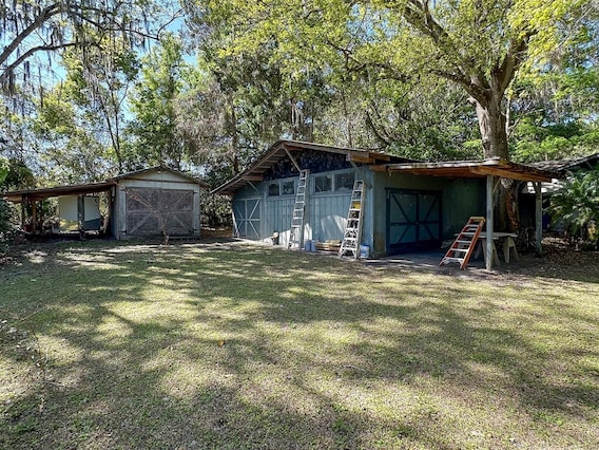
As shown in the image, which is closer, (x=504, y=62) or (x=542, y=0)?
(x=542, y=0)

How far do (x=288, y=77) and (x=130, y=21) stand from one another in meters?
6.95

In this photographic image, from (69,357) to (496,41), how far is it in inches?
374

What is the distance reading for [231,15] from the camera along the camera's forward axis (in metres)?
10.2

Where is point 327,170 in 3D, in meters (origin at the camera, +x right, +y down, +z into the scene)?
(0.81, -1.55, 10.20)

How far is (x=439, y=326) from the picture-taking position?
12.2 ft

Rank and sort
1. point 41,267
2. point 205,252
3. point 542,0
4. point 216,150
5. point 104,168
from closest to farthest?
point 542,0
point 41,267
point 205,252
point 216,150
point 104,168

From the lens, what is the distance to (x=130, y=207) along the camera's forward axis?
45.9 feet

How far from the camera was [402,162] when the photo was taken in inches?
352

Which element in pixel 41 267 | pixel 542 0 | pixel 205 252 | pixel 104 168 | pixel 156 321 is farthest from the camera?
pixel 104 168

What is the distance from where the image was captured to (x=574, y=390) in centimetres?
242

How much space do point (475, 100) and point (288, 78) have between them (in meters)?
8.80

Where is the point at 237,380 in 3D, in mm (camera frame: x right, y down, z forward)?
(-447, 1135, 2626)

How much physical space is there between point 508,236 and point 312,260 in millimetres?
4524

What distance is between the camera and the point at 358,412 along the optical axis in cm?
220

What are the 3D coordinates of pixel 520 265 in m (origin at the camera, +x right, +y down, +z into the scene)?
(4.80, 0.88, 7.59)

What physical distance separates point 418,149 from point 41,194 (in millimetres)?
15456

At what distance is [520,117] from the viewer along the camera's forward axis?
53.3ft

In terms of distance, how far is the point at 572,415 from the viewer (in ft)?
6.98

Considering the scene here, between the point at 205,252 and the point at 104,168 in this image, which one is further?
the point at 104,168

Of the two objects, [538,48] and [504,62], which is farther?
[504,62]

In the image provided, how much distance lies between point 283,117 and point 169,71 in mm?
9228

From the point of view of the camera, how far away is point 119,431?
2074 millimetres
